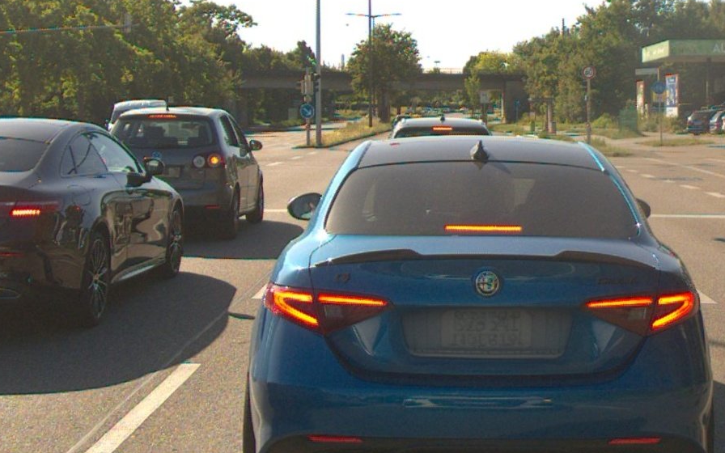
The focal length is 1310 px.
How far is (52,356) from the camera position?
869 centimetres

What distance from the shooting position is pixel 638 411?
450 cm

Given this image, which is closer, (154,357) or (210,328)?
(154,357)

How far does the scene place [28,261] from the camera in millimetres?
8887

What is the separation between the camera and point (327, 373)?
4633 mm

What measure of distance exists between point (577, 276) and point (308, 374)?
100cm

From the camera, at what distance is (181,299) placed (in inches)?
443

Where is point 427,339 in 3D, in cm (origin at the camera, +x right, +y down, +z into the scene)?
(23, 37, 450)

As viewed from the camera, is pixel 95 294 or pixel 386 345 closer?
pixel 386 345

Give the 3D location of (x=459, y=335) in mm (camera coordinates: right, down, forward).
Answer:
(346, 370, 4701)

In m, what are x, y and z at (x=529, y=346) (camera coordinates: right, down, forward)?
(0.59, 0.40, 4.63)

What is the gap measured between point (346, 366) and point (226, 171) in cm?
1155

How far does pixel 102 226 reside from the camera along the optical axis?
10096 millimetres

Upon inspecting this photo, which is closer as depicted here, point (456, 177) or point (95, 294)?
point (456, 177)

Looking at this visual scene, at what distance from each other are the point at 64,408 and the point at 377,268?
3012 millimetres

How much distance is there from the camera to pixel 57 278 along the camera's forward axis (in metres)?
9.12

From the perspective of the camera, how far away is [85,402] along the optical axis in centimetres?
720

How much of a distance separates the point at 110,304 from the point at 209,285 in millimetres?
1534

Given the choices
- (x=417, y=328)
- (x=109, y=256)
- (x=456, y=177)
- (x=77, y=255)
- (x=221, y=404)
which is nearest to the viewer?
(x=417, y=328)

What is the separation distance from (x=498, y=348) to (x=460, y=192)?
55 centimetres

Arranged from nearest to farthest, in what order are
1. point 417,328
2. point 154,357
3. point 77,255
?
point 417,328 < point 154,357 < point 77,255

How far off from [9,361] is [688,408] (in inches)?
202

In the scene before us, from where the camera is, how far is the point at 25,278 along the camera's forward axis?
8824 millimetres
